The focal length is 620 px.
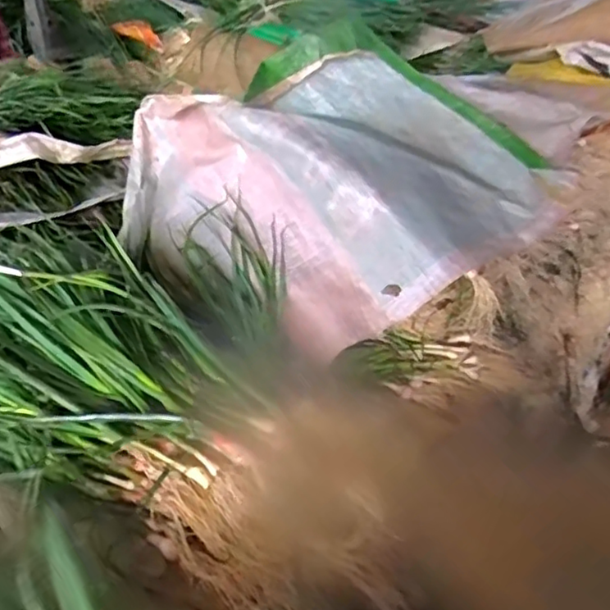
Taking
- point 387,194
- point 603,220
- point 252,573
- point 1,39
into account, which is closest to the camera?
point 252,573

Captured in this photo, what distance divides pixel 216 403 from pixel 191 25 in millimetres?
1427

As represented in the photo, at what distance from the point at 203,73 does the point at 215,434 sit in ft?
4.101

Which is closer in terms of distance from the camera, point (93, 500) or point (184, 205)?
point (93, 500)

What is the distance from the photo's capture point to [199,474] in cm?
56.9

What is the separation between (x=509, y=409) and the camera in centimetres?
78.4

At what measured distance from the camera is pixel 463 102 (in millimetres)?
904

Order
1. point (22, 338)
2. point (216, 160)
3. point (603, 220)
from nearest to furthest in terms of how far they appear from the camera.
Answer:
1. point (22, 338)
2. point (216, 160)
3. point (603, 220)

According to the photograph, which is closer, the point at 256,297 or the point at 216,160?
the point at 256,297

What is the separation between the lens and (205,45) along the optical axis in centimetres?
165.5

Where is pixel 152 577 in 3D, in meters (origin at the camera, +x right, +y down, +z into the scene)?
(-0.135, 0.241, 0.551)

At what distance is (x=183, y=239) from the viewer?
0.917 metres

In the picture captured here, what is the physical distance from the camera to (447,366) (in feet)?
2.589

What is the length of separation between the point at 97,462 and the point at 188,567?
131 mm

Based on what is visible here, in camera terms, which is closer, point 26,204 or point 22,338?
point 22,338

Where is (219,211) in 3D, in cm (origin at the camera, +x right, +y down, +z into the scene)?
(-12.5, -13.6, 91.1)

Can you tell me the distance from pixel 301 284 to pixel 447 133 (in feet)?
1.045

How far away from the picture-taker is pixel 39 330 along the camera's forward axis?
65.1 centimetres

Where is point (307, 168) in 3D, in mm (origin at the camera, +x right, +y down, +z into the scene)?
(4, -176, 803)

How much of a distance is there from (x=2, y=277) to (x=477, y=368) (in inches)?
22.42

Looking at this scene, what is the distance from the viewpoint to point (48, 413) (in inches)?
23.69

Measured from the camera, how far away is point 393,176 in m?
0.792

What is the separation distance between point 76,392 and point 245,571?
9.36 inches
